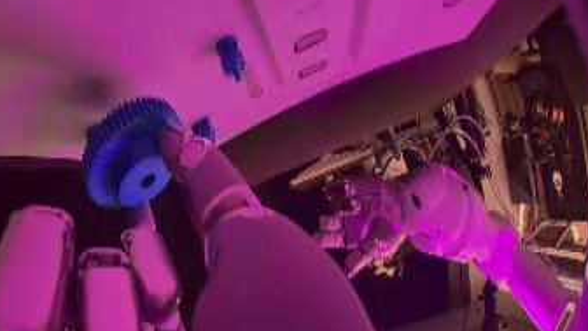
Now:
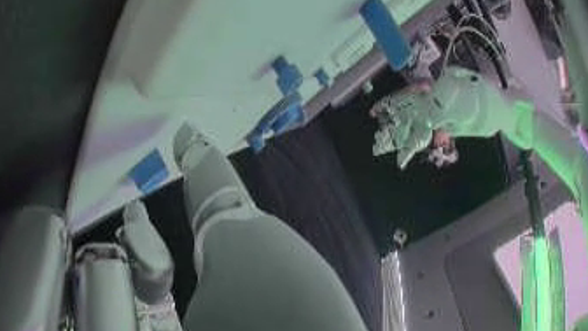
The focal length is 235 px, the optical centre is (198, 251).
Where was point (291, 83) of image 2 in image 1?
moved
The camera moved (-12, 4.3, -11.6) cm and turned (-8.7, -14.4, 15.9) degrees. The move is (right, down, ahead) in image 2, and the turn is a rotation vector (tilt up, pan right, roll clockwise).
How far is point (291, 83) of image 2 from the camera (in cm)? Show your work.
Same point in image 1: it moved, so can't triangulate
Estimated depth ≈ 9.8 cm
